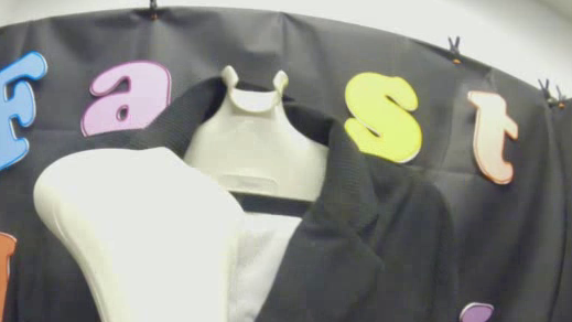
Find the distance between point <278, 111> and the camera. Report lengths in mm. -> Roughly 326 millimetres from the viewpoint.
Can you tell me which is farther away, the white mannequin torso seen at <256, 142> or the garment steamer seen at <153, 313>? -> That would be the white mannequin torso.
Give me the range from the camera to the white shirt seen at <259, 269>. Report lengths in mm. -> Maybe 248 millimetres.
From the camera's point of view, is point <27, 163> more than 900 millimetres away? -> nope
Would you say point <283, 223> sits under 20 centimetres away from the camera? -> nope
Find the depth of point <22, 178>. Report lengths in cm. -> It's roughly 63.2 centimetres from the lens.
